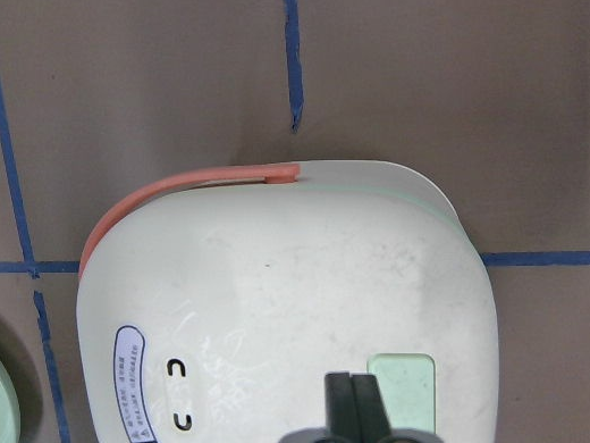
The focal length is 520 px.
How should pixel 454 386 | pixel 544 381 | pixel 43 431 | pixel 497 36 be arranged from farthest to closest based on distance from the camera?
pixel 43 431, pixel 544 381, pixel 497 36, pixel 454 386

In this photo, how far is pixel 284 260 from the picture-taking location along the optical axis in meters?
0.20

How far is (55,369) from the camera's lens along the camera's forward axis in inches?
18.69

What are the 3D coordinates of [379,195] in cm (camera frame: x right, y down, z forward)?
(3.4, -1.0, 20.9)

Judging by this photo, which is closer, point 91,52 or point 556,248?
point 556,248

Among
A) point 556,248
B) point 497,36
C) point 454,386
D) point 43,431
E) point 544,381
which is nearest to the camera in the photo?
point 454,386

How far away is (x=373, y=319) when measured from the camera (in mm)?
199

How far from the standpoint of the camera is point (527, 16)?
32.3 centimetres

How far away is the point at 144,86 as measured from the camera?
0.39 m

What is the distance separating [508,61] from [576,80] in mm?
44

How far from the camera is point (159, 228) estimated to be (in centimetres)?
21.7

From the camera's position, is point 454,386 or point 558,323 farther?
point 558,323

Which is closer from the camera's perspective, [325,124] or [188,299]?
[188,299]

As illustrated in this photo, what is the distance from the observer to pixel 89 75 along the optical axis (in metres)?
0.40

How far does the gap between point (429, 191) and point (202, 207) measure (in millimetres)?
129

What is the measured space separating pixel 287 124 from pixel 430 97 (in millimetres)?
101

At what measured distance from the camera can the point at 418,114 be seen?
1.154 ft

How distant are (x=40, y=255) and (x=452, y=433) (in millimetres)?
371

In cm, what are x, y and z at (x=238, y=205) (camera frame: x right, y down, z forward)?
(-2.3, -0.7, 21.5)

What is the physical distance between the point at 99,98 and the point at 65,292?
16.8 centimetres

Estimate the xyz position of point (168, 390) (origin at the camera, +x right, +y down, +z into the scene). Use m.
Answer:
(-0.053, 0.071, 0.224)

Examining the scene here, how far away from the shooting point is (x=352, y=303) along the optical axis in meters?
0.20

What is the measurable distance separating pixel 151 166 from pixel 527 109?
0.27 metres
